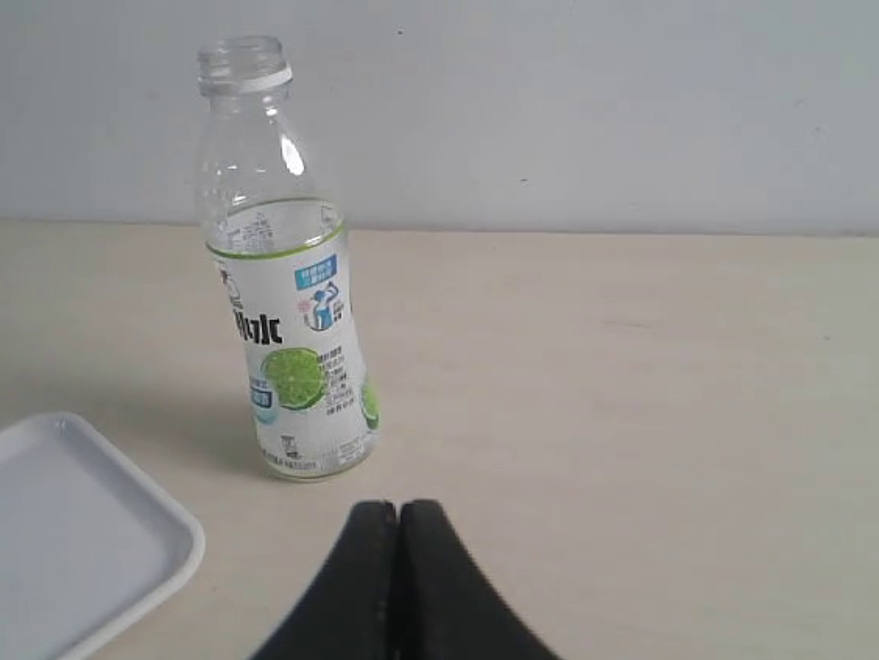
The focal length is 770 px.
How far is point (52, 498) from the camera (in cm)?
45.1
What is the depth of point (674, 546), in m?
0.371
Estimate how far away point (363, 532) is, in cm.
10.1
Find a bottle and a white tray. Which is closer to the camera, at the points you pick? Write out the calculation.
Bottle: at (276, 237), depth ≈ 36.1 cm
White tray: at (38, 542), depth ≈ 42.3 cm
Comparison: 36.1 < 42.3
Closer to the camera: bottle
